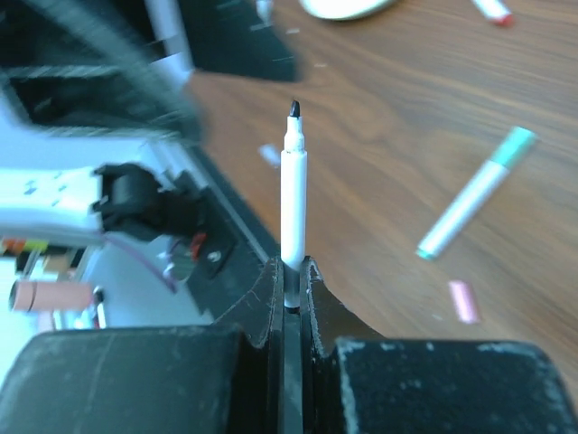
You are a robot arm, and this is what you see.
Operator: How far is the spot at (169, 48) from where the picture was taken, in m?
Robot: The distance between the lens and the spot at (169, 48) is 0.192m.
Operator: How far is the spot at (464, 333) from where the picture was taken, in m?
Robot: The distance between the lens and the spot at (464, 333) is 0.271m.
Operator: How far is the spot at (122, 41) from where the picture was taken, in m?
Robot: The distance between the lens and the spot at (122, 41) is 0.115m.
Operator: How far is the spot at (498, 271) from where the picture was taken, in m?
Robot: The distance between the lens and the spot at (498, 271) is 0.262m.
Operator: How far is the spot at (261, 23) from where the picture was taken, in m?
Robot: The distance between the lens and the spot at (261, 23) is 0.154m.
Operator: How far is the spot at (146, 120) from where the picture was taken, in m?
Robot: The distance between the lens and the spot at (146, 120) is 0.129m.
